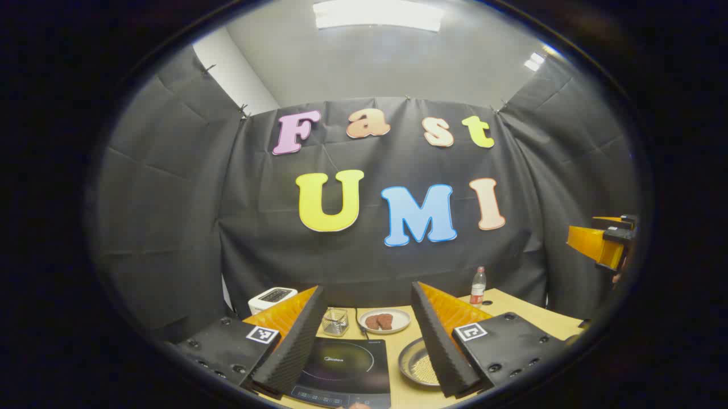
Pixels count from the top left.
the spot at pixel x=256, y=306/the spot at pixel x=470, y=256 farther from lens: spot at pixel x=470, y=256
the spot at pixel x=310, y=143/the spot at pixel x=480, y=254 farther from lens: spot at pixel x=310, y=143
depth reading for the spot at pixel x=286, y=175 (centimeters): 97
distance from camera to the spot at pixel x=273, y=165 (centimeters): 99
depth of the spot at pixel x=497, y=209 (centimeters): 88
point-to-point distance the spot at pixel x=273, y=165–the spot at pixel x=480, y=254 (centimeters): 135
